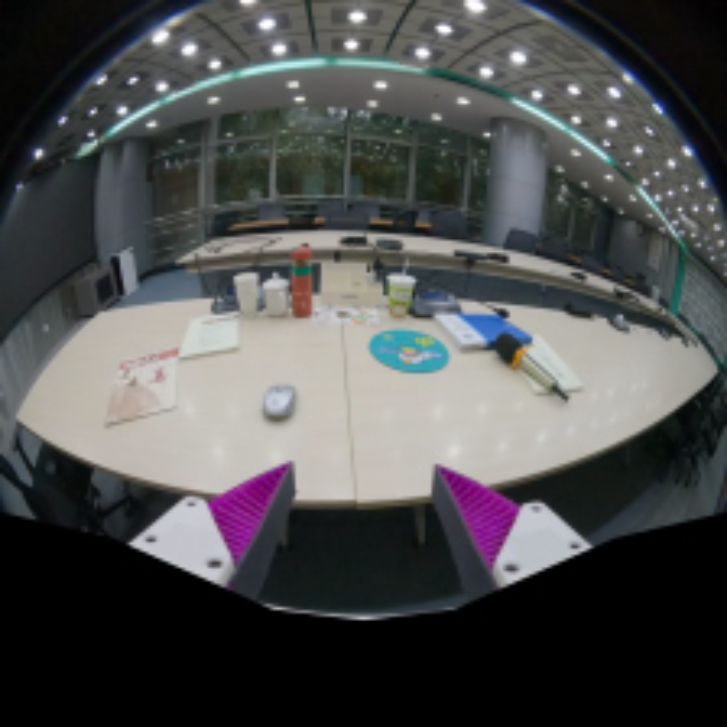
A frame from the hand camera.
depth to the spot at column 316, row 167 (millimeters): 4354
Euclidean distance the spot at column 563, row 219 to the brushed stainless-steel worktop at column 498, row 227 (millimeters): Not in view
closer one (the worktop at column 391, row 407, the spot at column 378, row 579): worktop at column 391, row 407
